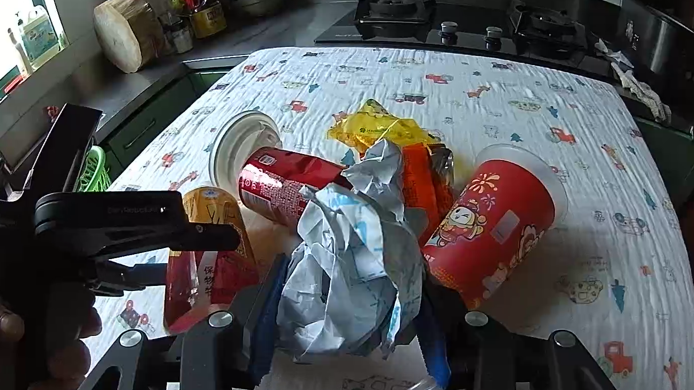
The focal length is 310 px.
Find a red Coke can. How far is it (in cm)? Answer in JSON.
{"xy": [291, 183], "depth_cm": 25.0}
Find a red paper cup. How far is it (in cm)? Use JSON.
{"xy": [493, 229], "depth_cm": 18.6}
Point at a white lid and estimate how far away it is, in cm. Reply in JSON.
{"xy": [235, 153], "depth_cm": 27.2}
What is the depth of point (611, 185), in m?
0.265
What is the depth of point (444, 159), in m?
0.277
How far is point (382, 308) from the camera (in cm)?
8.2
